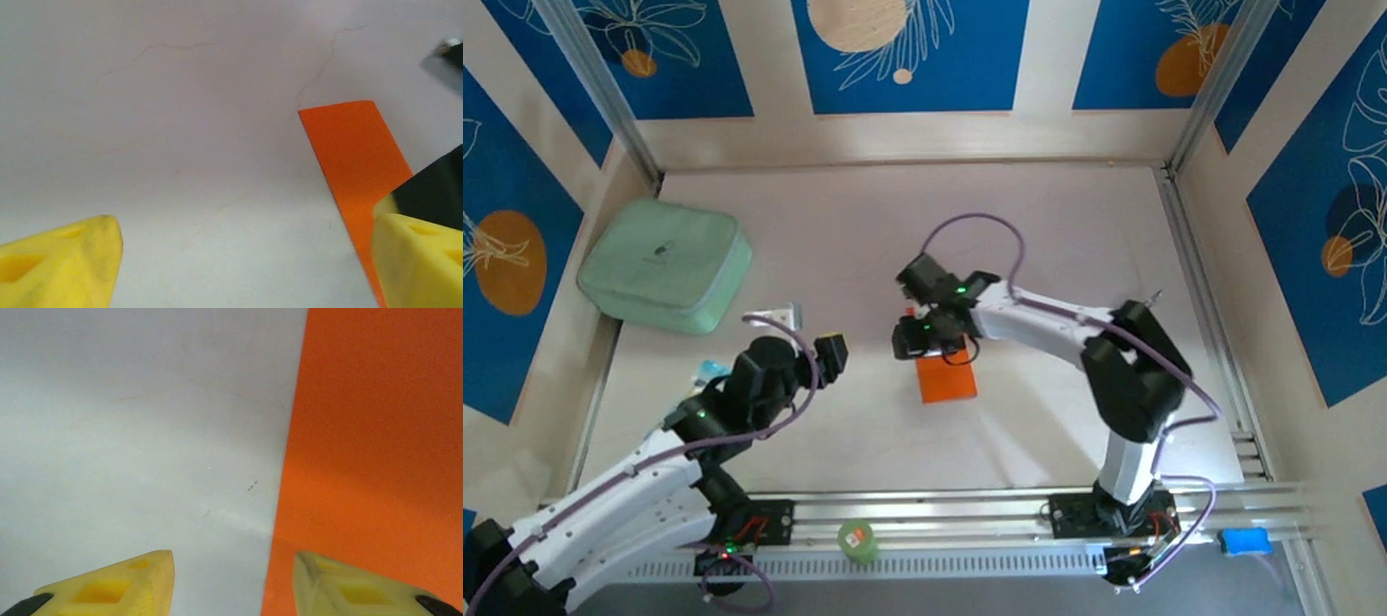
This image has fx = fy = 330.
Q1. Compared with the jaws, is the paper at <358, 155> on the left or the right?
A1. right

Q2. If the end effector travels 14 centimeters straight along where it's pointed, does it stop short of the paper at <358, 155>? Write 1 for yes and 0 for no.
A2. 1

